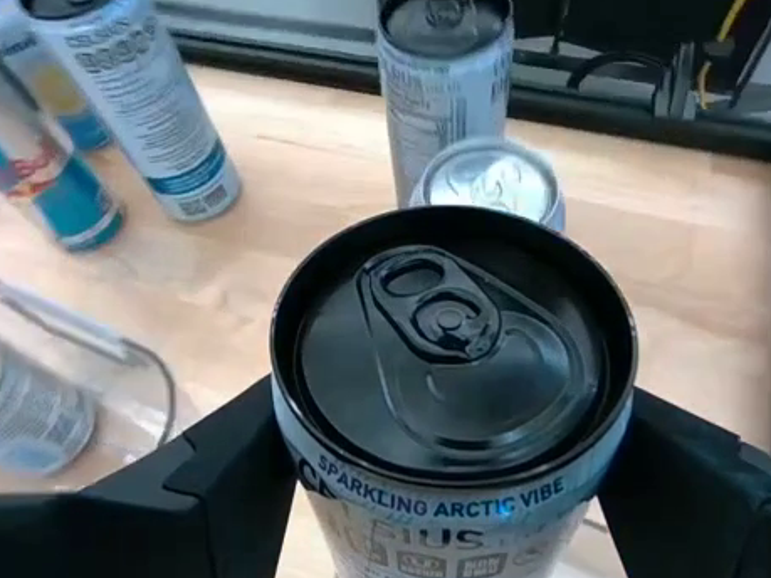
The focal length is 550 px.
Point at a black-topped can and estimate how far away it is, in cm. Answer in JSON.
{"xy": [452, 367], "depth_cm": 8.0}
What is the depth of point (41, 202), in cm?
32.8
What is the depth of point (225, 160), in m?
0.36
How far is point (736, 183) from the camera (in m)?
0.35
